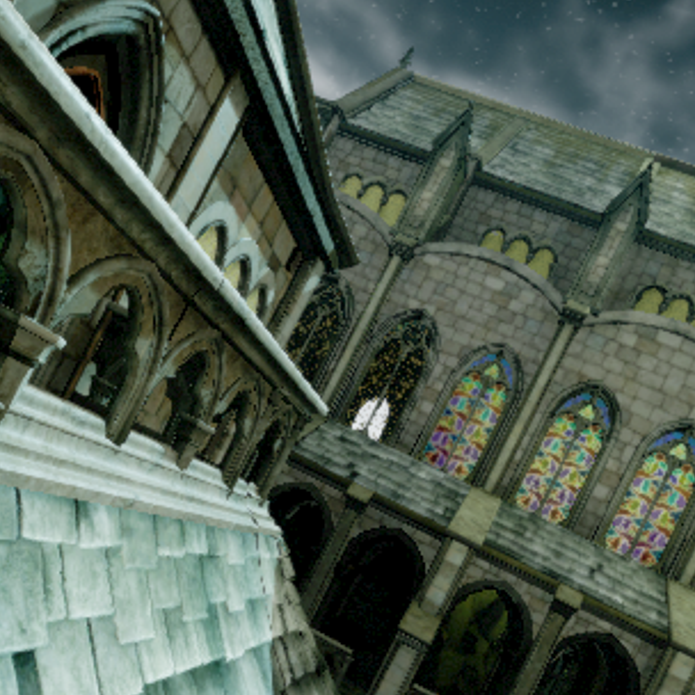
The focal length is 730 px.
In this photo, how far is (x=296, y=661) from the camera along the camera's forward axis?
20.2 ft

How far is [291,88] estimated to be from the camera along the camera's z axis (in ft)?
37.6

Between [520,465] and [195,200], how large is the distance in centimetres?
1714

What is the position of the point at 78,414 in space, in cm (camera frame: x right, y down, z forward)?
(-128, 34, 339)

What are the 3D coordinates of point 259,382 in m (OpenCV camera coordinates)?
(-0.65, 0.29, 5.30)

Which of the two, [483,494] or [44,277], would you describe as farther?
[483,494]

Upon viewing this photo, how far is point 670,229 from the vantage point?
28.5 meters

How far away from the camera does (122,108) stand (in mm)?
6630

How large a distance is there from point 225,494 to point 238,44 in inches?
172

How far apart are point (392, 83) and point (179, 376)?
100ft

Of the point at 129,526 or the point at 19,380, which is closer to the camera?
the point at 19,380

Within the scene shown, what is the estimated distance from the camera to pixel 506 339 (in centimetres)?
2394

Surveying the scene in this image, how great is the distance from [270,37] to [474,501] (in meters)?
14.7

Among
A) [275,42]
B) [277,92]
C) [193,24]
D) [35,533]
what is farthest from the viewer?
[275,42]

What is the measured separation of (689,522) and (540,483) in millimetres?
33863

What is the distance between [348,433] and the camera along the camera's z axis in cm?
2314

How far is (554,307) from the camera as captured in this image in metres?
24.0

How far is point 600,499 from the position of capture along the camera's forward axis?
22.0 meters

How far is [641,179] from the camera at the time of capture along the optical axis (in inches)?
963

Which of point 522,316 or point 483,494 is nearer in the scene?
point 483,494

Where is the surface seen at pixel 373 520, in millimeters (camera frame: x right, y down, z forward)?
(722, 4932, 20053)

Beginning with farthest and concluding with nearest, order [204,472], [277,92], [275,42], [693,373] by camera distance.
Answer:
[693,373]
[275,42]
[277,92]
[204,472]

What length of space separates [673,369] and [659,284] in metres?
5.26
